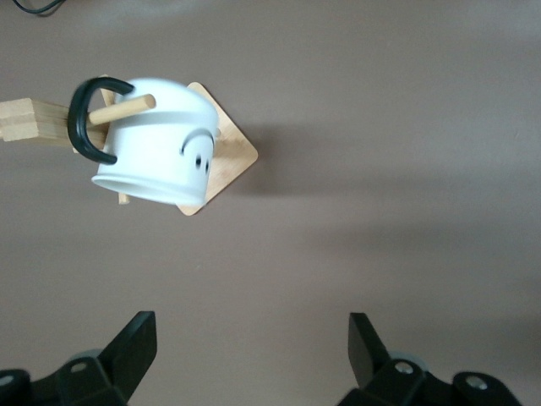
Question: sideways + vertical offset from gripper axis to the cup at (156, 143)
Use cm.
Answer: Left by 7.6 cm; up by 10.2 cm.

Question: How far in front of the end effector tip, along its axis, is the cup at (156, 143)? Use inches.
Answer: About 3.4 in.

